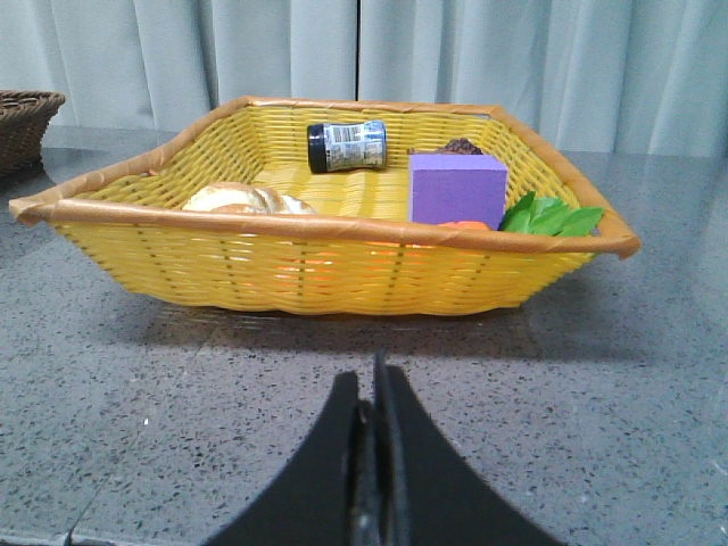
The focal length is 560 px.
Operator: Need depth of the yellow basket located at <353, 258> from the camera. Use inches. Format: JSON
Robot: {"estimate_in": 10.4}
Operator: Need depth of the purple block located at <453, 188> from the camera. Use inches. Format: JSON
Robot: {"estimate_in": 14.1}
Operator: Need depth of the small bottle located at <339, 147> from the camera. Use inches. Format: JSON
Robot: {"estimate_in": 21.7}
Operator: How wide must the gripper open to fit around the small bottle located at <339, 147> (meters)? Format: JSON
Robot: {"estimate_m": 0.044}
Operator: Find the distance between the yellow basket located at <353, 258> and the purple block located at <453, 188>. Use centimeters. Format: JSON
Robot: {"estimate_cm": 12.1}
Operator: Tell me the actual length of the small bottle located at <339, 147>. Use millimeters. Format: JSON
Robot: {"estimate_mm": 76}
